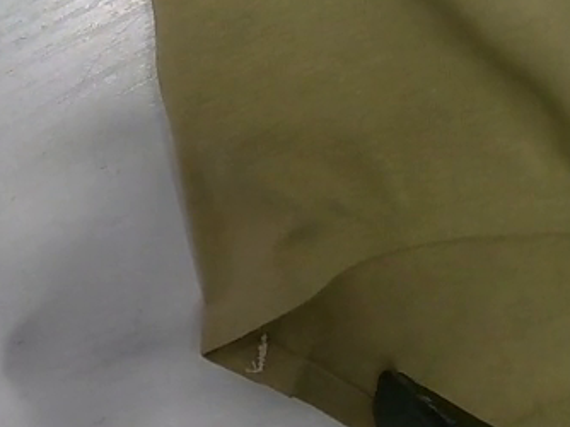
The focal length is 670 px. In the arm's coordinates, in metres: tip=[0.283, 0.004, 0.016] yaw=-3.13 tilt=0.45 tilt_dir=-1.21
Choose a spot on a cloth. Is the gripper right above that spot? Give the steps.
Cloth: at (458, 81)
Spot straight below the gripper: (187, 365)
Offset right in the image: about 0.052 m
Offset up in the image: about 0.066 m
Image right, in the arm's axes = (cos(yaw), sin(yaw)) = (cos(-3.13), sin(-3.13)) = (-1.000, -0.012)
Image up, in the arm's axes = (-sin(yaw), cos(yaw)) = (0.012, -1.000)
Move = offset right * image right + offset up * image up = 0.052 * (-1.000, -0.012) + 0.066 * (0.012, -1.000) = (-0.051, -0.067) m
New position = tip + move = (0.283, 0.004) + (-0.051, -0.067) = (0.232, -0.063) m
Distance to move = sqrt((-0.051)^2 + (-0.067)^2) = 0.084 m
Lined up (within 0.02 m)? 0.084 >= 0.02, so no
